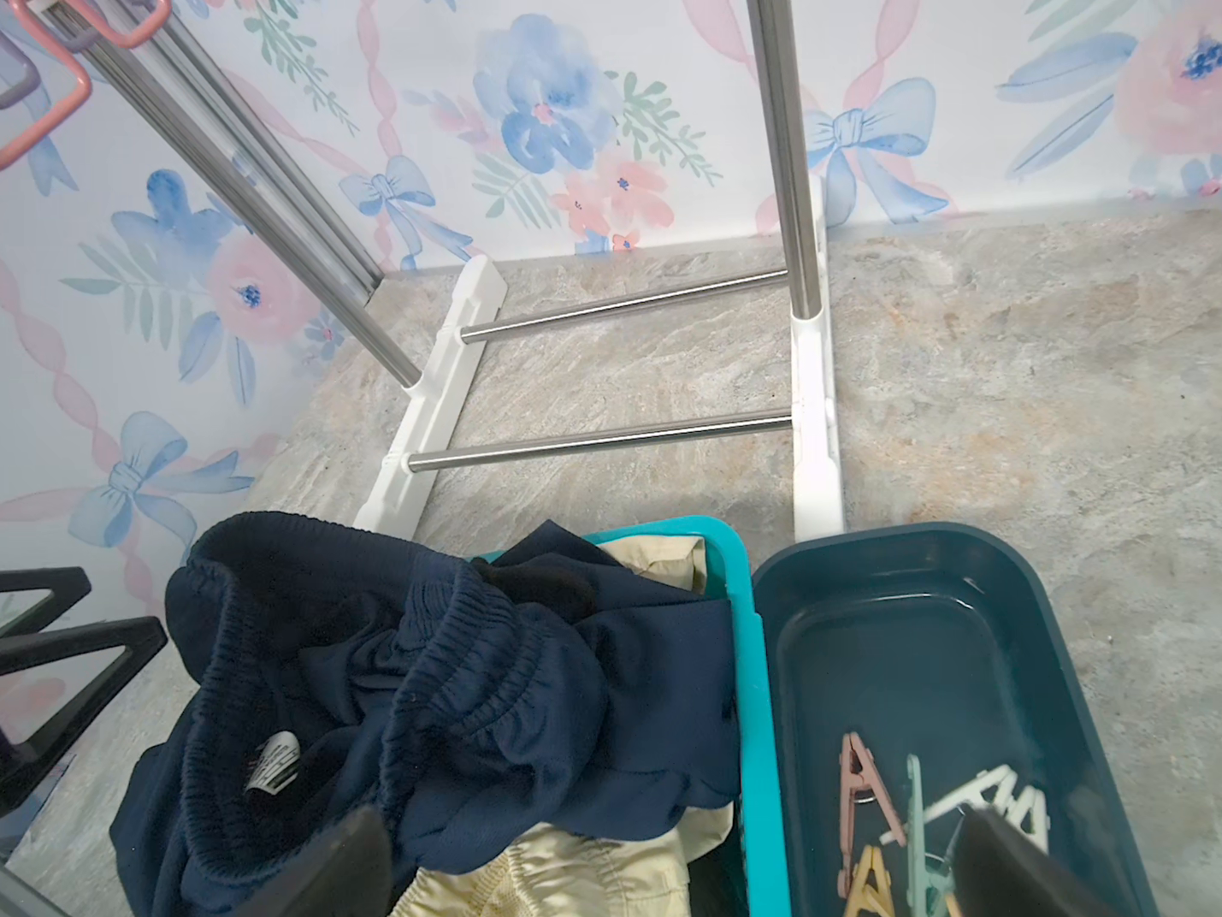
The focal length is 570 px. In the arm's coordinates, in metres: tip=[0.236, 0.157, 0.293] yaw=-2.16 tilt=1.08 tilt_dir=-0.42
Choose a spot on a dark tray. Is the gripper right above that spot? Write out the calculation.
Dark tray: pixel (917, 650)
Spot straight below the gripper: (837, 905)
Error right in the image ≈ 0.068 m
Error up in the image ≈ 0.127 m
Image right, in the arm's axes = (cos(yaw), sin(yaw)) = (cos(-2.16), sin(-2.16)) = (-0.556, -0.831)
Image up, in the arm's axes = (-sin(yaw), cos(yaw)) = (0.831, -0.556)
Move = error right × image right + error up × image up = 0.068 × (-0.556, -0.831) + 0.127 × (0.831, -0.556) = (0.068, -0.127) m
Goal = tip + move = (0.236, 0.157) + (0.068, -0.127) = (0.304, 0.030) m
Length of the move = √(0.068² + (-0.127)²) = 0.144 m
Lined up (within 0.02 m)? 0.144 ≥ 0.02, so no
